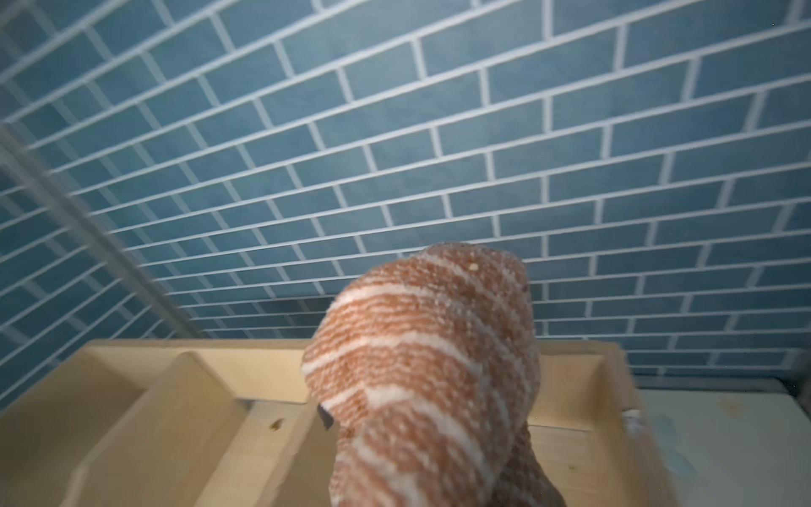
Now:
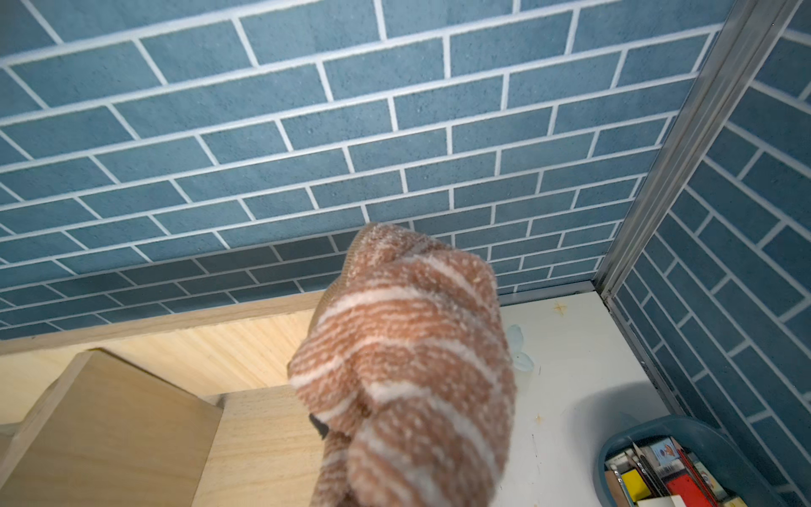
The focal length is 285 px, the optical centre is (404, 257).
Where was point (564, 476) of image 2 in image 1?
out of view
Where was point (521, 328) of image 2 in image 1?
[673, 420]
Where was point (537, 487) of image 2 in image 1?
out of view
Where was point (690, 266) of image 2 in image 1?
out of view
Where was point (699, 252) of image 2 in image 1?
out of view
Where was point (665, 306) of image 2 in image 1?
out of view
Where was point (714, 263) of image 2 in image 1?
out of view
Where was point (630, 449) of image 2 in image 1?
out of view
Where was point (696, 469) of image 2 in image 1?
out of view
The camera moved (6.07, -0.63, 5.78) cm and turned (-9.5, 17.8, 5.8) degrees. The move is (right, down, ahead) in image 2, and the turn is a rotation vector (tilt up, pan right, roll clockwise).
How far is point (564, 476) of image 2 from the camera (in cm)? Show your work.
Same point in image 1: out of view, so can't triangulate
Estimated depth ≈ 39.0 cm
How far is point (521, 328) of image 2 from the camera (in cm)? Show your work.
Same point in image 1: (673, 420)
Lens distortion: small, but non-square pixels can throw off triangulation
Estimated depth ≈ 53.1 cm
